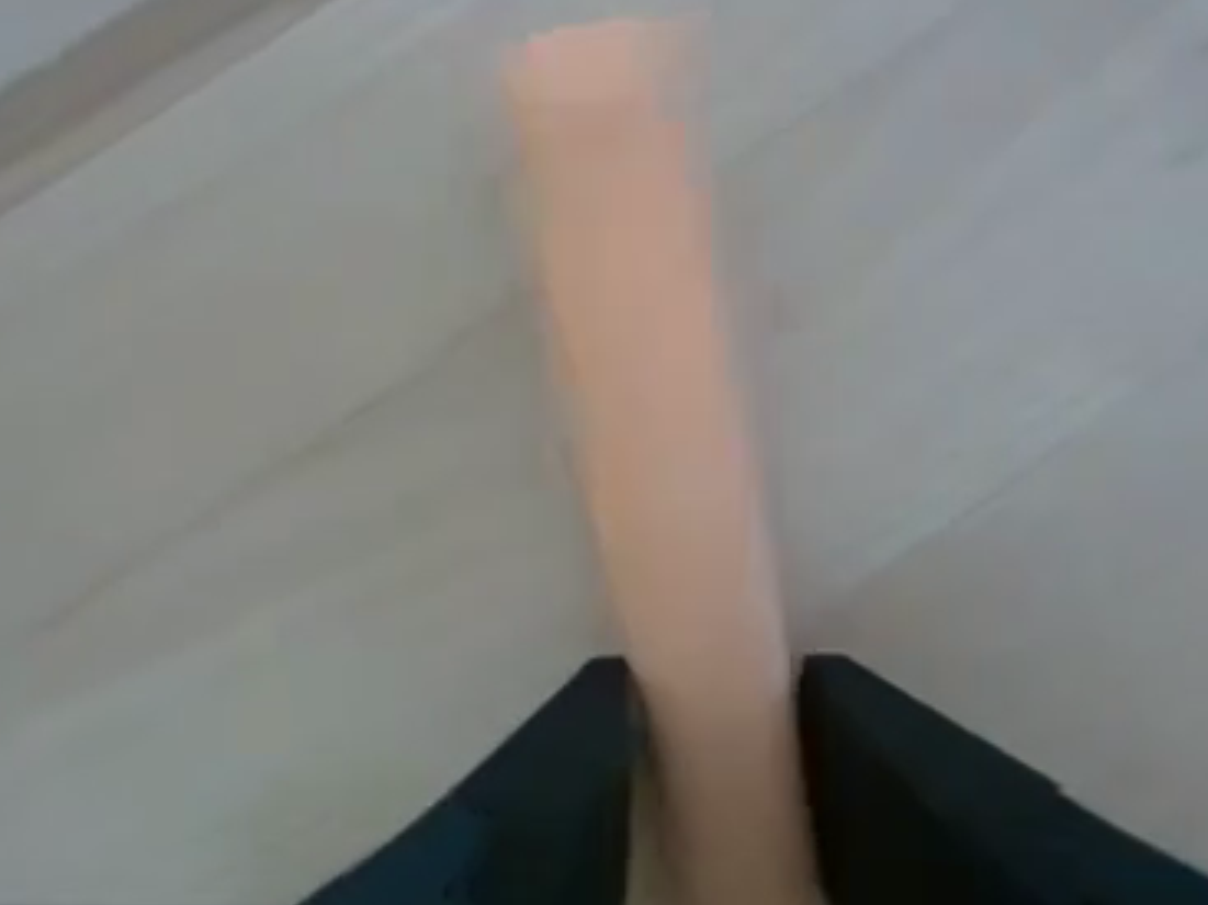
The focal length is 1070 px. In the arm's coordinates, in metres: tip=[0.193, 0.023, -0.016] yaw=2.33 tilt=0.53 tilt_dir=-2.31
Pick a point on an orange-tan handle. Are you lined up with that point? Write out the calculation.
Orange-tan handle: at (656, 436)
Spot straight below the gripper: (713, 701)
Offset right in the picture ≈ -0.006 m
Offset up in the picture ≈ 0.027 m
Picture right, in the arm's axes = (cos(yaw), sin(yaw)) = (cos(2.33), sin(2.33)) = (-0.688, 0.725)
Picture up, in the arm's axes = (-sin(yaw), cos(yaw)) = (-0.725, -0.688)
Move = offset right × picture right + offset up × picture up = -0.006 × (-0.688, 0.725) + 0.027 × (-0.725, -0.688) = (-0.015, -0.023) m
Target = tip + move = (0.193, 0.023) + (-0.015, -0.023) = (0.178, 0.000) m
Distance to move = √((-0.015)² + (-0.023)²) = 0.027 m
Lined up (within 0.02 m)? 0.027 ≥ 0.02, so no
